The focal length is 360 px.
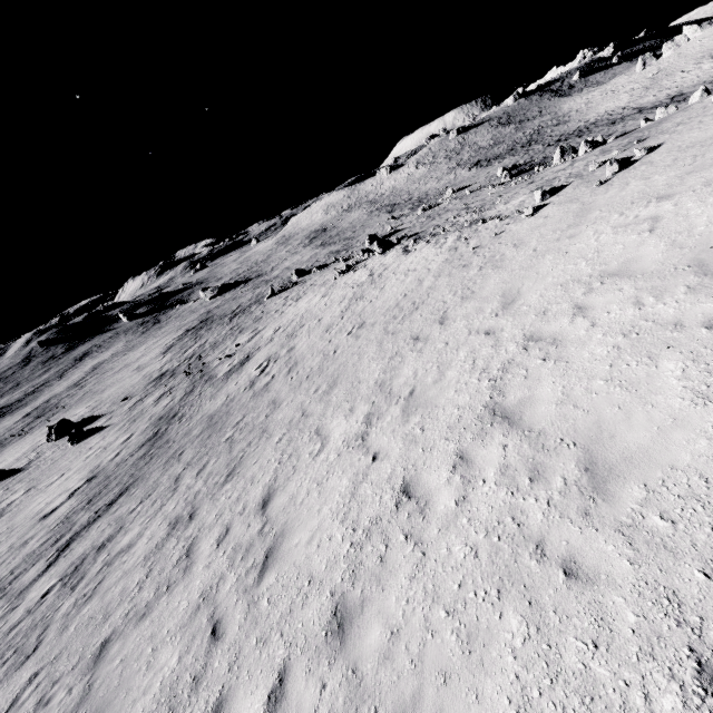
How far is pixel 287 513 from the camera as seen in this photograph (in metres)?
7.81

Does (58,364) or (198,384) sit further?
(58,364)

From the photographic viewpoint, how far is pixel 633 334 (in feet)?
19.9

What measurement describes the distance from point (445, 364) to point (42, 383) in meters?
81.4

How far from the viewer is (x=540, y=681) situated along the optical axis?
11.3 feet

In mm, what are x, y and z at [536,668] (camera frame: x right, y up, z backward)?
(1777, -3087, -3521)

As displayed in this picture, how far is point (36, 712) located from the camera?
6.79 meters

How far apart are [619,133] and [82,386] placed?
6829 cm

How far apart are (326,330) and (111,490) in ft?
36.5

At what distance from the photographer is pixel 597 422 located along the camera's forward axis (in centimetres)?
519

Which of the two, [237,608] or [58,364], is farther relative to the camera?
[58,364]

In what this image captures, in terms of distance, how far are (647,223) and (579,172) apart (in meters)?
9.12

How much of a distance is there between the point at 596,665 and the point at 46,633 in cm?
1181

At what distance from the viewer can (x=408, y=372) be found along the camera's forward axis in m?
9.69

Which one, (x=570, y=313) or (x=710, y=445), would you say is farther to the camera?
(x=570, y=313)

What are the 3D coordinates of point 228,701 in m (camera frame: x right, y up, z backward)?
(-1.83, -4.96, -5.12)

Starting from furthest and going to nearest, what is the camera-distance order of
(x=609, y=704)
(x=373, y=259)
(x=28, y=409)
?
(x=28, y=409), (x=373, y=259), (x=609, y=704)

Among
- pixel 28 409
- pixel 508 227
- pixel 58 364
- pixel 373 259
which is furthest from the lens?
pixel 58 364

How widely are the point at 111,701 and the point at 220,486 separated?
4745 millimetres

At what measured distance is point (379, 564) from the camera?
5.52 meters

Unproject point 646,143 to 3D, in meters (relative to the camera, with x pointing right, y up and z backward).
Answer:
(10.45, 7.68, -12.84)

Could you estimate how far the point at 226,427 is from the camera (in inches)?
547

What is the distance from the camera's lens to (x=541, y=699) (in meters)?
3.34
